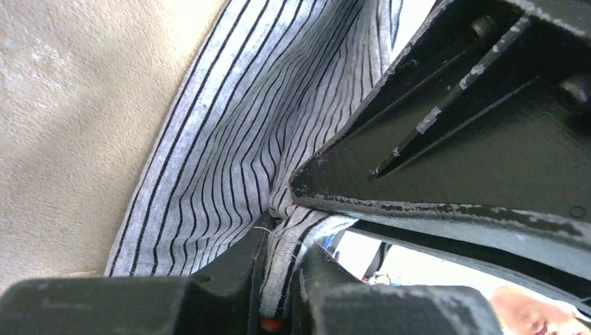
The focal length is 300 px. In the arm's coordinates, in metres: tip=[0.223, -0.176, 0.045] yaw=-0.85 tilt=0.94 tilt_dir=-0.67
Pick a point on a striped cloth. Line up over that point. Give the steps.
Striped cloth: at (294, 58)
Going straight down, the gripper lands at: (264, 207)
Gap right in the picture ≈ 0.033 m
Gap up in the picture ≈ 0.065 m
Picture right, in the arm's axes = (cos(yaw), sin(yaw)) = (cos(-0.85), sin(-0.85)) = (0.660, -0.751)
Picture up, in the arm's axes = (-sin(yaw), cos(yaw)) = (0.751, 0.660)
Move = gap right · picture right + gap up · picture up = 0.033 · (0.660, -0.751) + 0.065 · (0.751, 0.660) = (0.071, 0.018) m
Goal = tip + move = (0.223, -0.176) + (0.071, 0.018) = (0.294, -0.158) m
Length of the move = √(0.071² + 0.018²) = 0.073 m
Already lined up (within 0.02 m)? 0.073 ≥ 0.02, so no
